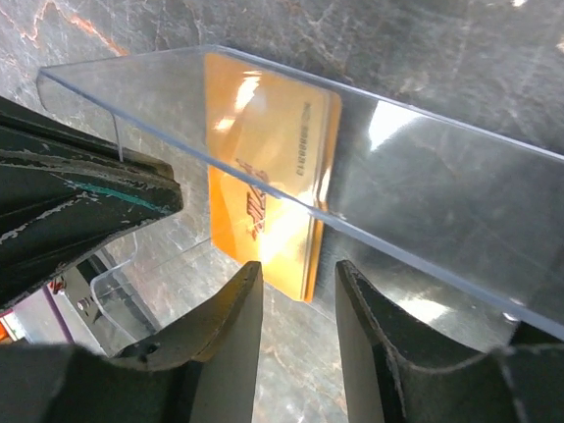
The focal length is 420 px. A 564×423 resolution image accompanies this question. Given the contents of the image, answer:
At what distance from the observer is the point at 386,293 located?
0.150m

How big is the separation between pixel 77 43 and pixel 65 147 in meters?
0.123

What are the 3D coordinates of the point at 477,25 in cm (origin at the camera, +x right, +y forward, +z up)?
(4.6, 9.7, 4.4)

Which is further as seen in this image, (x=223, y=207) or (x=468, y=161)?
(x=223, y=207)

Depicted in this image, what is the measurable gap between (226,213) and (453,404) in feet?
0.502

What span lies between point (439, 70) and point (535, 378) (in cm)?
9.3

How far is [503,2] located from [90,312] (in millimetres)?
389

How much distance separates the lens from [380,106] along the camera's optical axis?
0.122 m

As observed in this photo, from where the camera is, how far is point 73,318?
0.449 meters

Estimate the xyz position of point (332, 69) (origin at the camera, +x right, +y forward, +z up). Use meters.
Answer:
(0.015, 0.129, 0.043)

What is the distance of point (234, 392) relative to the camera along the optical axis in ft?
0.284

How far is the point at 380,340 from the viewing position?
78 mm

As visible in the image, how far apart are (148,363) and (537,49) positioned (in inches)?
3.95

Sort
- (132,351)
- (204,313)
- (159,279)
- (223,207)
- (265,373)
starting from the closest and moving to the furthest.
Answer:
(132,351), (204,313), (223,207), (265,373), (159,279)

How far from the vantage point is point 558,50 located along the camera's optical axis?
88 mm

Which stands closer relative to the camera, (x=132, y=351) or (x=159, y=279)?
(x=132, y=351)

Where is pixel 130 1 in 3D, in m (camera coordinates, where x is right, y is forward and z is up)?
(-0.063, 0.182, 0.088)

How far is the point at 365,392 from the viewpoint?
3.12 inches

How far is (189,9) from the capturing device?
16.0cm

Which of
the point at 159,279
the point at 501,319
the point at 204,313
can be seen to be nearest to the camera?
the point at 204,313

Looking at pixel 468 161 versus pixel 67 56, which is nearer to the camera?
pixel 468 161

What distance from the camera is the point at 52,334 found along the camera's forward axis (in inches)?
22.52
